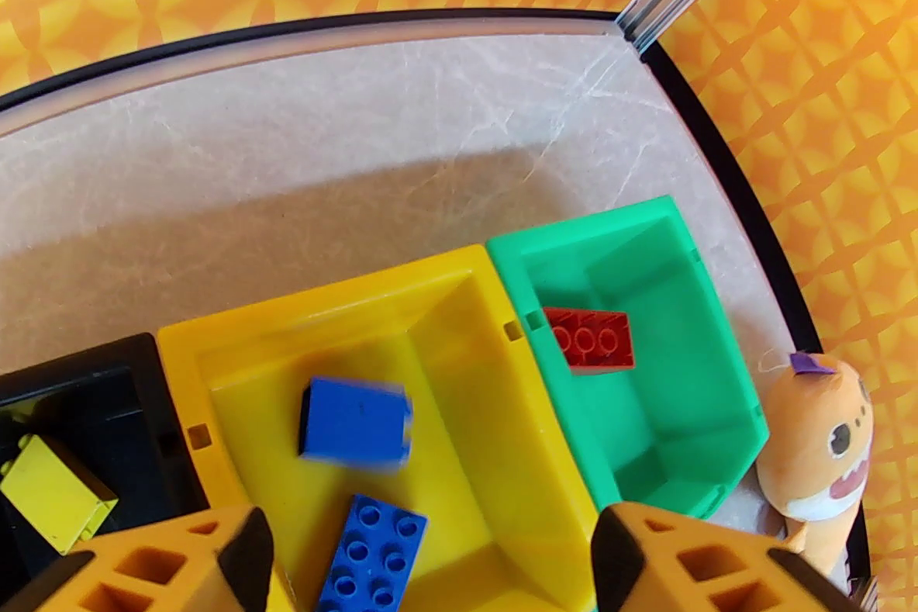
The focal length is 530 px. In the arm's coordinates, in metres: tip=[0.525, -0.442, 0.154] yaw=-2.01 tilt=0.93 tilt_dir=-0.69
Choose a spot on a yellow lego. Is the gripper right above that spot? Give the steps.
Yellow lego: at (47, 486)
Going straight down, the gripper lands at: (297, 493)
Offset right in the image ≈ -0.105 m
Offset up in the image ≈ -0.011 m
Image right, in the arm's axes = (cos(yaw), sin(yaw)) = (cos(-2.01), sin(-2.01)) = (-0.425, -0.905)
Image up, in the arm's axes = (-sin(yaw), cos(yaw)) = (0.905, -0.425)
Move = offset right × image right + offset up × image up = -0.105 × (-0.425, -0.905) + (-0.011) × (0.905, -0.425) = (0.035, 0.100) m
Target = tip + move = (0.525, -0.442) + (0.035, 0.100) = (0.560, -0.342) m
Length of the move = √(0.035² + 0.100²) = 0.106 m
Lined up (within 0.02 m)? 0.106 ≥ 0.02, so no
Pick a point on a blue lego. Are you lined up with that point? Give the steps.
Blue lego: at (361, 596)
Going straight down, the gripper lands at: (297, 493)
Offset right in the image ≈ 0.022 m
Offset up in the image ≈ -0.045 m
Image right, in the arm's axes = (cos(yaw), sin(yaw)) = (cos(-2.01), sin(-2.01)) = (-0.425, -0.905)
Image up, in the arm's axes = (-sin(yaw), cos(yaw)) = (0.905, -0.425)
Move = offset right × image right + offset up × image up = 0.022 × (-0.425, -0.905) + (-0.045) × (0.905, -0.425) = (-0.050, -0.001) m
Target = tip + move = (0.525, -0.442) + (-0.050, -0.001) = (0.475, -0.443) m
Length of the move = √((-0.050)² + (-0.001)²) = 0.050 m
Lined up (within 0.02 m)? 0.050 ≥ 0.02, so no
